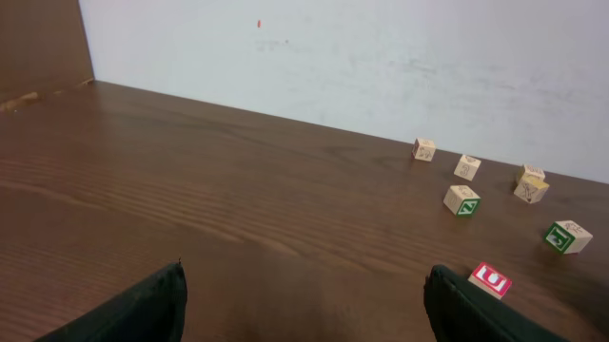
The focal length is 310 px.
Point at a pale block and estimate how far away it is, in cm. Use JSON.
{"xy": [468, 165], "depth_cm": 50.2}
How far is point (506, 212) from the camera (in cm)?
44.8
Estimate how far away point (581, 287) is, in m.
0.341
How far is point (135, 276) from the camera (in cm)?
27.5
